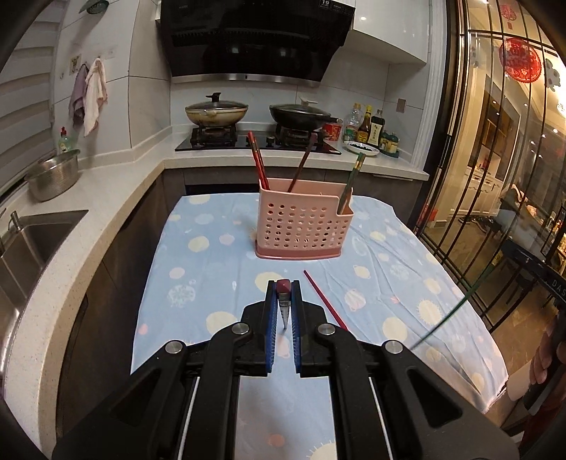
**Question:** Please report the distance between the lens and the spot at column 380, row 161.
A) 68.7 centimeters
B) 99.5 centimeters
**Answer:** B)

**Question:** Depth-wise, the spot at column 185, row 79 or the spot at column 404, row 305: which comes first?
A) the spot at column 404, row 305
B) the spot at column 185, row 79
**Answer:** A)

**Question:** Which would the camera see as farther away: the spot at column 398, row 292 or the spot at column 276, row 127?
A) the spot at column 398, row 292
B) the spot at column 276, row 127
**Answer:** B)

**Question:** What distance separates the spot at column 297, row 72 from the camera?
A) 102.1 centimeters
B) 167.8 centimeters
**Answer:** A)

